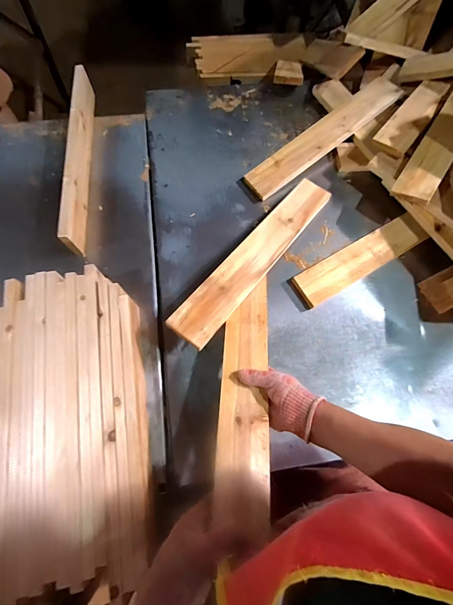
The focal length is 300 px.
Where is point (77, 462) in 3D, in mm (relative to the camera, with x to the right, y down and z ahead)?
(-241, 260, 483)

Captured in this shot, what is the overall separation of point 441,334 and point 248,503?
1.803 ft

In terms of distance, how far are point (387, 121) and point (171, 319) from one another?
2.452ft

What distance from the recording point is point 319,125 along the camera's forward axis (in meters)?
0.798

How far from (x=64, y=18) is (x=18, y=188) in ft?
6.220

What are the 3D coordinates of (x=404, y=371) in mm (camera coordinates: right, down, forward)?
(376, 145, 629)

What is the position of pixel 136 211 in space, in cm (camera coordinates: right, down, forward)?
(-22.3, -22.4, 73.5)

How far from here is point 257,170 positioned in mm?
762

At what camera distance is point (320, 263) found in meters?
0.681

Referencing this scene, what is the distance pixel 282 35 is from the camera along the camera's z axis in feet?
4.334

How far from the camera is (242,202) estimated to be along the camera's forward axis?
0.755 m

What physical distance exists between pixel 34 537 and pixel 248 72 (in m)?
1.567

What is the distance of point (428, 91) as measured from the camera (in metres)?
0.774

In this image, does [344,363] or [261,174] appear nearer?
[344,363]

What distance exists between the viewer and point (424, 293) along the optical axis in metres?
0.692

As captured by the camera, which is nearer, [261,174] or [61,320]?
[61,320]

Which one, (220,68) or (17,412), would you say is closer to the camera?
(17,412)

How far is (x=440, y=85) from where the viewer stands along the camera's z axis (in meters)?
0.783

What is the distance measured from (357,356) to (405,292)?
0.208 metres

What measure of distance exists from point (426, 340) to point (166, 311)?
1.877ft

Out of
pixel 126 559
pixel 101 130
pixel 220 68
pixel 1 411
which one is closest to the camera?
pixel 126 559

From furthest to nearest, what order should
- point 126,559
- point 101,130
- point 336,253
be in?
point 101,130 → point 336,253 → point 126,559

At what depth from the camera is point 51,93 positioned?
5.463 feet
